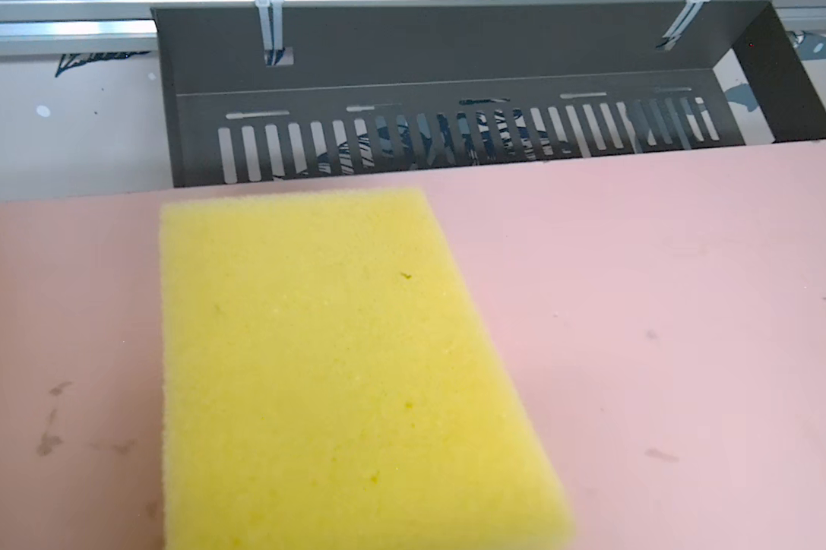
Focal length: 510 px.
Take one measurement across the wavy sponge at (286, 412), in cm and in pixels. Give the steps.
Real size ≈ 6.9 cm
Opposite edges: (163, 449), (494, 352)
Size in pixels = √((494 - 163)² + (449 - 352)²) = 345 px
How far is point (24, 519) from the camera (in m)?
0.111
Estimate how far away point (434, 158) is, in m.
0.333
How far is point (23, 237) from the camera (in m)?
0.160
